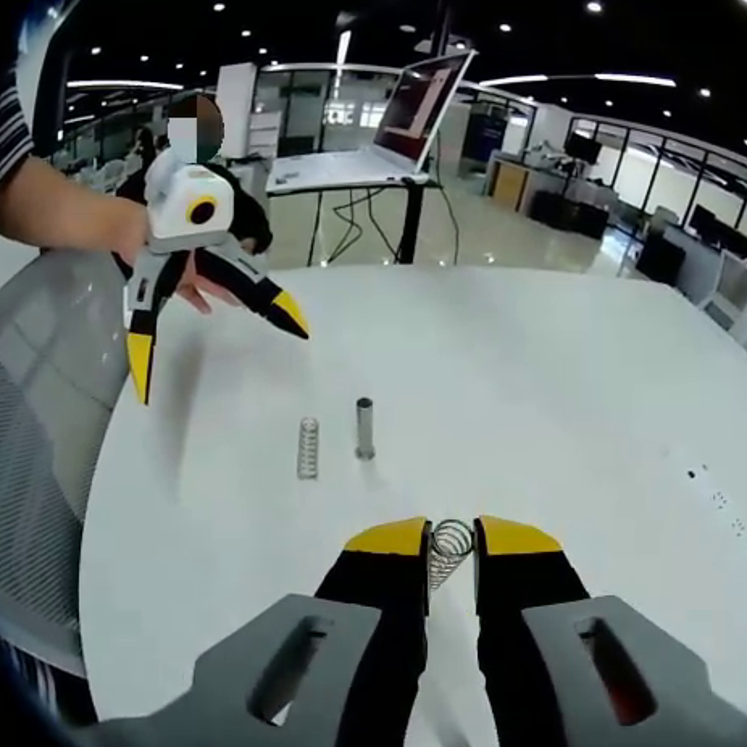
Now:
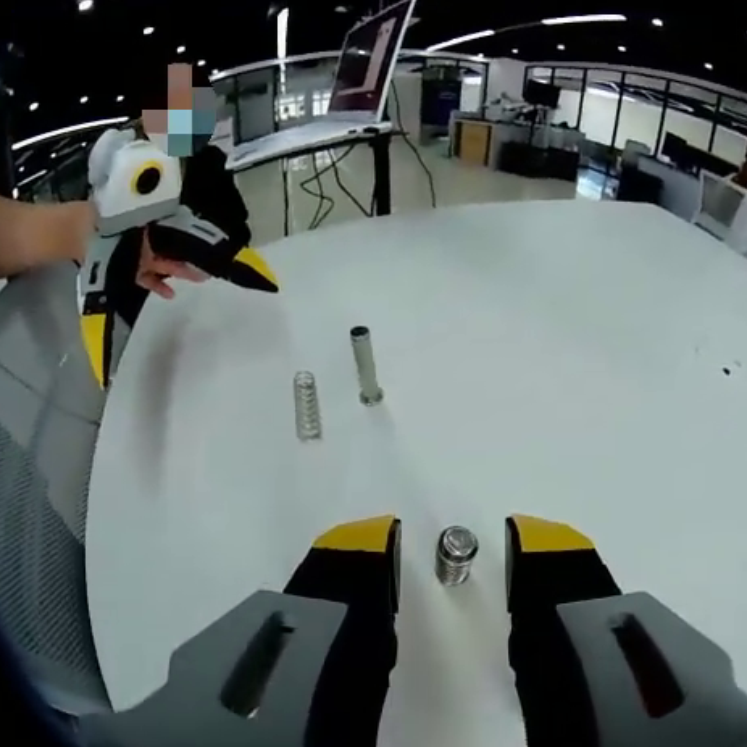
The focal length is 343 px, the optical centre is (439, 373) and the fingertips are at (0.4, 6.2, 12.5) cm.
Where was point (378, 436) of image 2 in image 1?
[366, 488]
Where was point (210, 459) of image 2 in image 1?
[220, 476]
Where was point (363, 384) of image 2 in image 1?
[360, 442]
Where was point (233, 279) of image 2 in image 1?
[268, 318]
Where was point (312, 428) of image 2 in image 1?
[310, 469]
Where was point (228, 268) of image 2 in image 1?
[266, 308]
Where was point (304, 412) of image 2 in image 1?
[305, 453]
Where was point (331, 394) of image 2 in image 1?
[330, 443]
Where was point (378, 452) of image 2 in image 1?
[363, 503]
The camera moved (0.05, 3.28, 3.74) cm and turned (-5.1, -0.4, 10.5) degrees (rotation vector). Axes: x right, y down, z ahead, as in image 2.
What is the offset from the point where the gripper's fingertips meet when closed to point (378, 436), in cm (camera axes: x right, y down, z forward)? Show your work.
In image 1: (366, 488)
Lens distortion: too large to triangulate
Estimated depth ≈ 21.2 cm
Right of the camera ≈ -3.9 cm
Down from the camera ≈ 4.0 cm
From the fingertips = (right, down, depth) - fingertips = (-3.9, 4.0, 21.2) - (0.4, 6.2, 12.5) = (-4.3, -2.2, 8.7) cm
Between the fingers? no
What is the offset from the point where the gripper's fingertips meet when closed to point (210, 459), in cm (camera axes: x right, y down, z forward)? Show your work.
In image 1: (220, 476)
Lens distortion: large, but it has little effect on this depth
Without the rotation = (220, 476) rotated by (5.1, 0.4, -10.5) degrees = (248, 480)
Shift in x = 248 - 210 = 38 px
Pixels from centre = 248 - 439 = -191 px
Depth = (focal length × move right - pixels from centre × move ahead) / shift = (343 × 0.05 - (-191) × 3.74) / 38 = (17.15 - (-714.34)) / 38 = 731.49 / 38 = 19.2 cm
Right of the camera ≈ -15.8 cm
Down from the camera ≈ 5.9 cm
From the fingertips = (right, down, depth) - fingertips = (-15.8, 5.9, 19.2) - (0.4, 6.2, 12.5) = (-16.2, -0.3, 6.7) cm
Between the fingers? no
